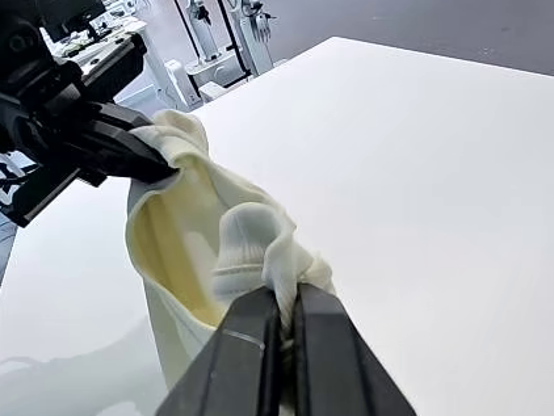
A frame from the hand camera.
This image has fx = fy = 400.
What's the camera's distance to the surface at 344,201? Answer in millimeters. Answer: 417 millimeters
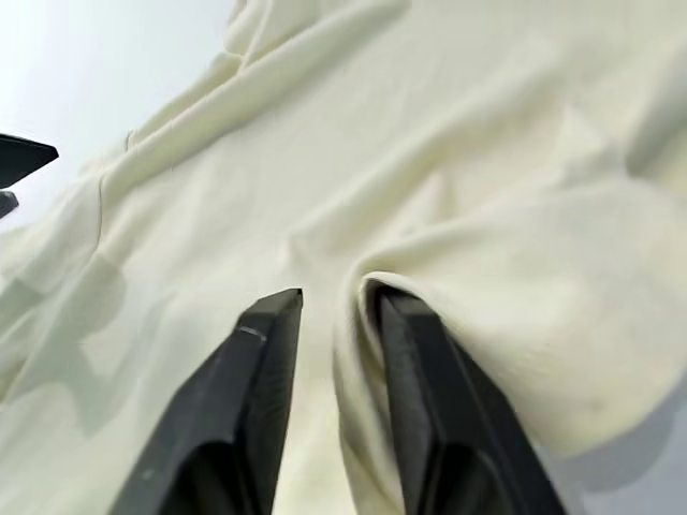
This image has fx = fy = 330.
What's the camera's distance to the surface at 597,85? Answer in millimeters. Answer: 135 millimeters
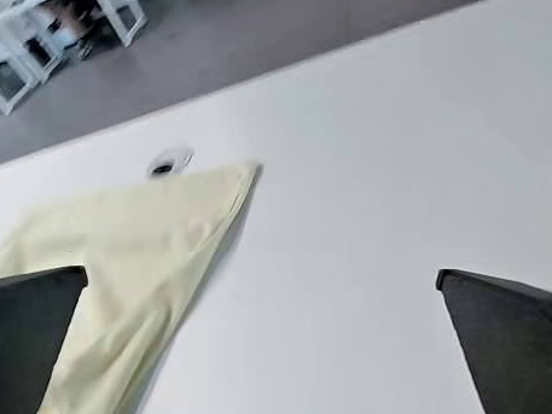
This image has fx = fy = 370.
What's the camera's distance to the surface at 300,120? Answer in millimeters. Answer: 385 millimeters
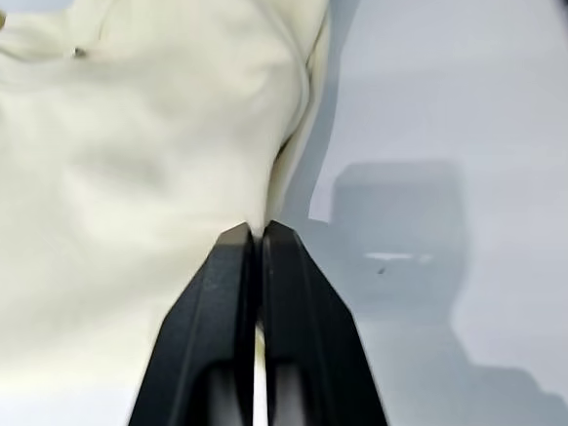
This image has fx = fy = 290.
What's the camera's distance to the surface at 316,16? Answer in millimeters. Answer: 141 millimeters
